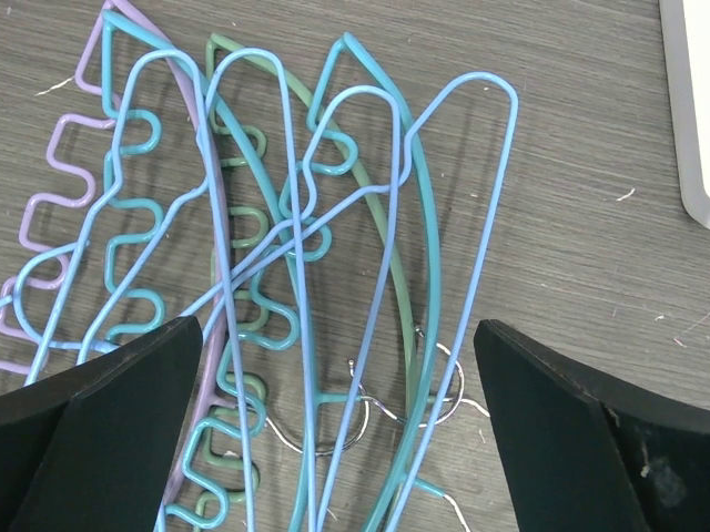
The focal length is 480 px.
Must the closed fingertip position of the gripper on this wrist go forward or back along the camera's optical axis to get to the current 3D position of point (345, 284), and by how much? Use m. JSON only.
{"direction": "forward", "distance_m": 0.125}

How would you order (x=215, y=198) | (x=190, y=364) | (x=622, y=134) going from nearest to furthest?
(x=190, y=364), (x=215, y=198), (x=622, y=134)

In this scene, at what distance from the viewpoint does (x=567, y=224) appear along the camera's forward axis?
0.913 ft

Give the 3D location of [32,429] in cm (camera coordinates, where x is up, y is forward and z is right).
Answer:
(-2.4, 6.9, -4.8)

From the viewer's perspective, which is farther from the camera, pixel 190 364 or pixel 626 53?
pixel 626 53

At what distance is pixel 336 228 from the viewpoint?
0.276 metres

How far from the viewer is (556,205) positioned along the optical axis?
27.9 centimetres

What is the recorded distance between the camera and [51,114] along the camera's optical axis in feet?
0.909

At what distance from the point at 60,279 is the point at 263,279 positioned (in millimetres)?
116

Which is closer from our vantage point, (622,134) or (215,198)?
(215,198)

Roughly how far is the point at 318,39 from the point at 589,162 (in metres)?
0.174

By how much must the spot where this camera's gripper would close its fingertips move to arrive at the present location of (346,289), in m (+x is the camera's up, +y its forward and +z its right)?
(0.006, 0.125, 0.002)

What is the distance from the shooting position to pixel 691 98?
268 mm

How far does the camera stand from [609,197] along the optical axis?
0.280 m

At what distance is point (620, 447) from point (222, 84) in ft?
0.897

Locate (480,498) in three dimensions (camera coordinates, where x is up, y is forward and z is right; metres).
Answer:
(-0.130, 0.267, 0.071)

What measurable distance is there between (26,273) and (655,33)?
0.392 m

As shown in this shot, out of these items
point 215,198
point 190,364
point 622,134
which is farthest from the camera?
point 622,134

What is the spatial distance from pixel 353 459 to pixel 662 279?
0.671 ft

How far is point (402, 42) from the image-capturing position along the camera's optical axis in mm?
284

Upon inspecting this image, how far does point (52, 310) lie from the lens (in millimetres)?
264

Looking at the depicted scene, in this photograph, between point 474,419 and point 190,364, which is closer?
point 190,364

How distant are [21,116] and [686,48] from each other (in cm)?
38.2

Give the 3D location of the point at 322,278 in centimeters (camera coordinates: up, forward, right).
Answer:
(-0.7, 27.4, -1.9)

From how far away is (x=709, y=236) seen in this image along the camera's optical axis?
0.916 ft

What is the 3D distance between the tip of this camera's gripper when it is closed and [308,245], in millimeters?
131

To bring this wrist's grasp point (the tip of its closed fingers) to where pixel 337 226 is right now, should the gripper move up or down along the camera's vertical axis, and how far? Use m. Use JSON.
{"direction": "up", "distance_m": 0.042}
